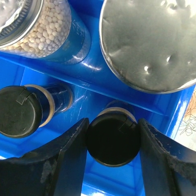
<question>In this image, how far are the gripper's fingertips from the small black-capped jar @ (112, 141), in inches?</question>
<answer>1.2</answer>
